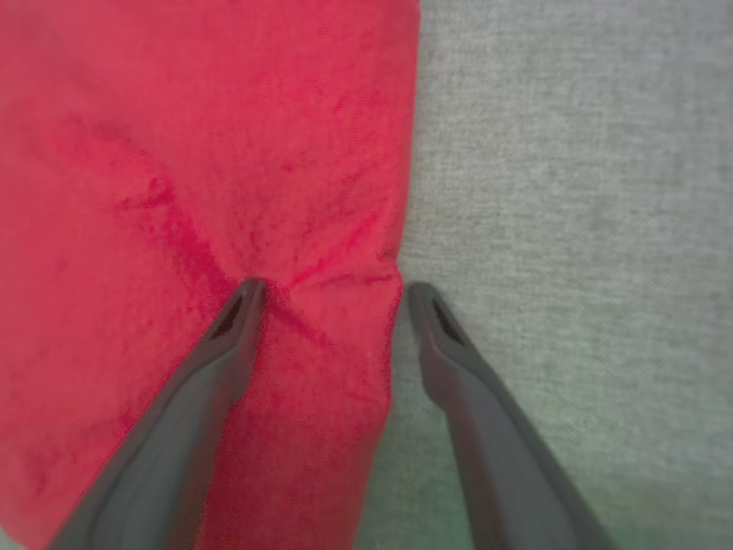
Prompt: The surface at x=727, y=500 — depth?
Response: 0.085 metres

Prompt: Tell me the distance between the surface at x=727, y=500 and the surface at x=94, y=87.
Response: 0.203 metres

Prompt: distance from camera to the surface at x=682, y=496?
Response: 0.088 metres

Prompt: Depth estimate for the surface at x=587, y=374, please.
Response: 0.093 metres

Prompt: Roughly how far is the surface at x=312, y=262 from the surface at x=552, y=171 in the actual scene?
Response: 0.066 metres

Prompt: does the surface at x=94, y=87 exceed 0.062 metres in distance from the camera
(Y/N)
Response: Y

Prompt: Give me the depth of the surface at x=586, y=71.
Response: 0.097 metres

Prompt: What's the camera depth reading for the surface at x=312, y=262?
Response: 0.100 metres

